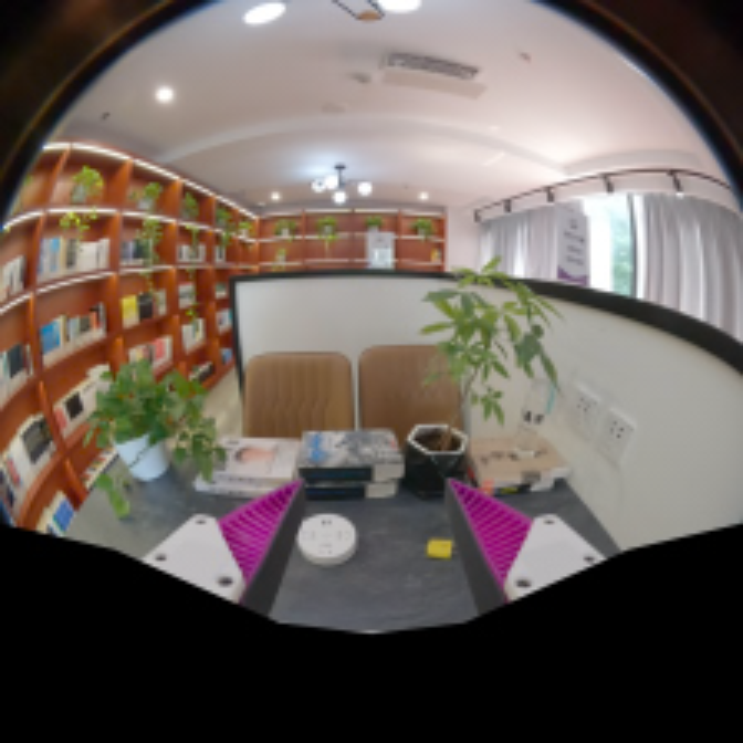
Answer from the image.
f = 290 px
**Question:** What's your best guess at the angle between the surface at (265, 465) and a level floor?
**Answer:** about 1 degree

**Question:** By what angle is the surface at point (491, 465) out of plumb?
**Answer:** about 88 degrees

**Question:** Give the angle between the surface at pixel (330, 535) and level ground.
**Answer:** about 1 degree

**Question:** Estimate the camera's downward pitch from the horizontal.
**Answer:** about 21 degrees

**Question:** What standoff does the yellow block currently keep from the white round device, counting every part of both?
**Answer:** about 4.7 inches

